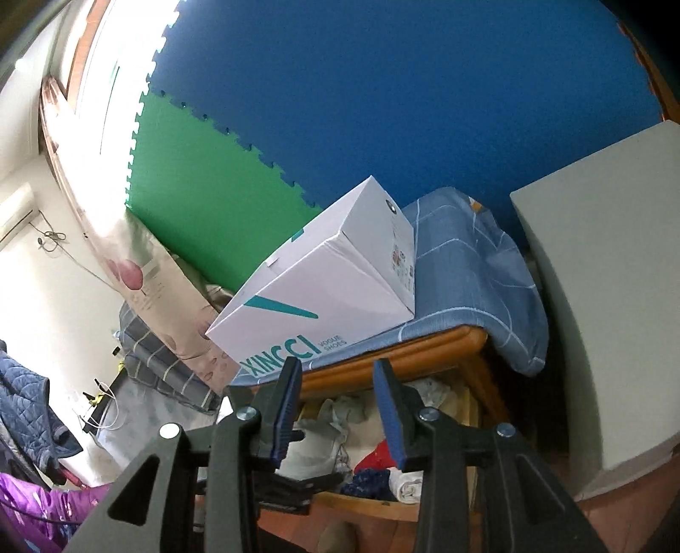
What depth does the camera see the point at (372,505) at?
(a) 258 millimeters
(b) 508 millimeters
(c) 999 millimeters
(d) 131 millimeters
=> a
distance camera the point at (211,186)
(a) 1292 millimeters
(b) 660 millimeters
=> b
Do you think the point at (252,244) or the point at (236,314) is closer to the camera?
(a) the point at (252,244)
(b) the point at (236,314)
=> b
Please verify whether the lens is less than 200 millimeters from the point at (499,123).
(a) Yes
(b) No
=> b
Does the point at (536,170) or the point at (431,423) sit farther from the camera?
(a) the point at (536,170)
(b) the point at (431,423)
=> a
